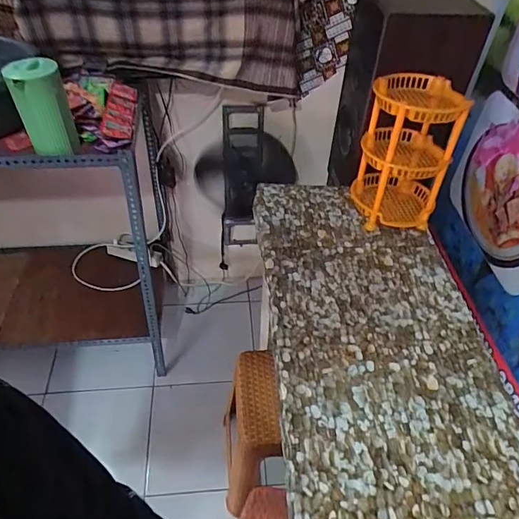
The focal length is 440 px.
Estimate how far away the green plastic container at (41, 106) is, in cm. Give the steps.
Endpoints: (26, 58), (55, 156)
Actual size ≈ 22.1 cm
Size in the image = √((55 − 26)² + (156 − 58)²) = 102 px
Depth = focal length × actual size ÷ size in the image = 440 × 22.1 ÷ 102 = 95.3 cm
